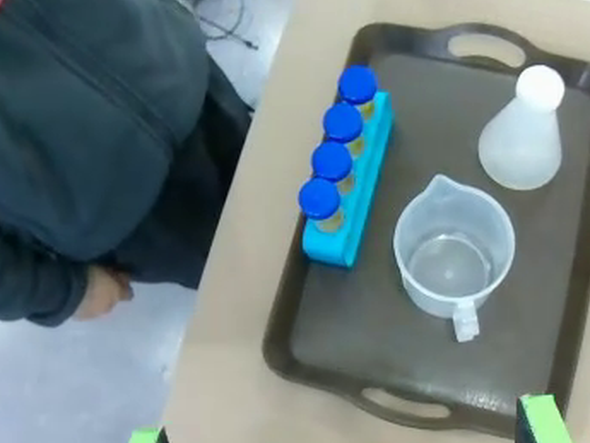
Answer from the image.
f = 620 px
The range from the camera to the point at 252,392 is 59.2 cm.
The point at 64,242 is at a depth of 63.5 cm.
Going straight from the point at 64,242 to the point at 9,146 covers 16.5 cm.
